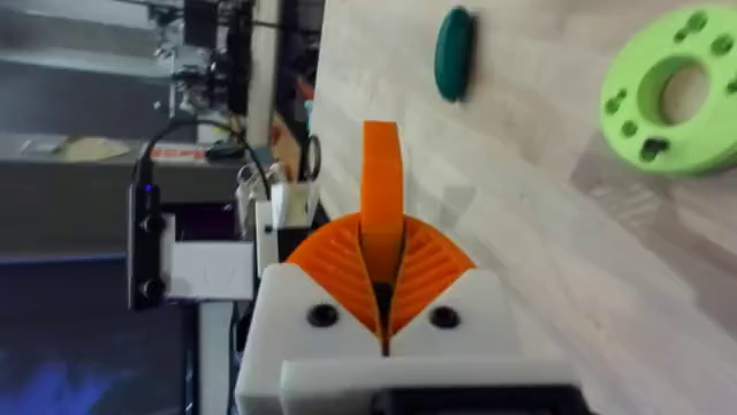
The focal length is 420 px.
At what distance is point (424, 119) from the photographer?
1.655 feet

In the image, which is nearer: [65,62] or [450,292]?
[450,292]

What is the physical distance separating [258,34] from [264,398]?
253.7cm

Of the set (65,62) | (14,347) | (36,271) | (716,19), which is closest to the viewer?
(716,19)

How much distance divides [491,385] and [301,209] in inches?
12.15

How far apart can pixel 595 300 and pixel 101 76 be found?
15.592 ft

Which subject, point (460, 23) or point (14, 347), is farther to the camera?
point (14, 347)

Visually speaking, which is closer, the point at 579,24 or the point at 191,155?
the point at 579,24

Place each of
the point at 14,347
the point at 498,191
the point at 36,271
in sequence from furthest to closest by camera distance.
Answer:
the point at 36,271
the point at 14,347
the point at 498,191

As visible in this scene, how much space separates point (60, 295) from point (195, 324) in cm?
109.4

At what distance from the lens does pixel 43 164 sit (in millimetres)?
2999

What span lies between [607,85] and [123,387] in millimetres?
3167

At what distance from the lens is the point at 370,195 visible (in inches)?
7.25

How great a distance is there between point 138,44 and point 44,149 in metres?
1.538

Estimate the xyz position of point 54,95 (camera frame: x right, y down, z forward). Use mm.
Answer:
(-2897, -965, 3818)

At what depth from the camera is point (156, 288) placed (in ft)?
1.370

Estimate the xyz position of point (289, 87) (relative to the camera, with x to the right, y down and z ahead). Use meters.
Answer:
(-0.408, -0.555, 2.045)

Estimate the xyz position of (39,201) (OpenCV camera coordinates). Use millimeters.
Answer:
(-2419, -1, 3045)

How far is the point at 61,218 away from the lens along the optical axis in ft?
10.234

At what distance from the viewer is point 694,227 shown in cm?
22.8

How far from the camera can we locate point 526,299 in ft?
1.131

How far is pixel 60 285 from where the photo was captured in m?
2.929

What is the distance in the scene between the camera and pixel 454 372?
110mm
